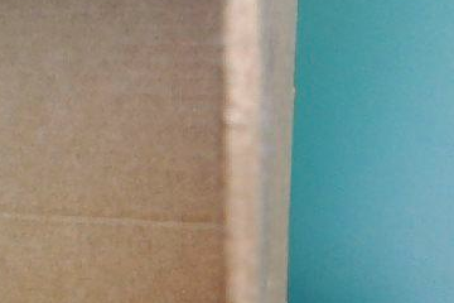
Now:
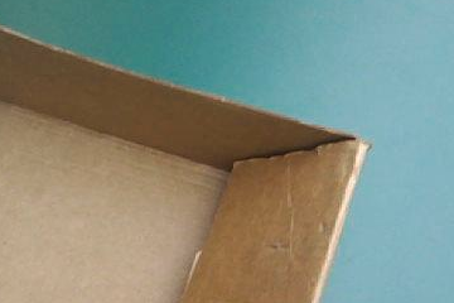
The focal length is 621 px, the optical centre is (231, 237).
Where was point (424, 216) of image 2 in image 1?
[404, 205]
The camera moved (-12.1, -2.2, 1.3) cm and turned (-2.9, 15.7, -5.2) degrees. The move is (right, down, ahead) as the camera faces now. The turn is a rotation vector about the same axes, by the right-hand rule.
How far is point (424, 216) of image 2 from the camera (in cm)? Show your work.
In image 1: (404, 205)
Lens distortion: small
Corrected for the turn = (404, 205) rotated by (2.9, -15.7, 5.2) degrees = (234, 183)
Disparity in x = 234 − 424 = -190 px
Pixels from centre = 234 − 231 = 3 px
Depth = (focal length × move right − pixels from centre × move ahead) / disparity = (621 × (-12.1) − 3 × 1.3) / (-190) = (-7514.1 − 3.9) / (-190) = -7518 / (-190) = 39.6 cm
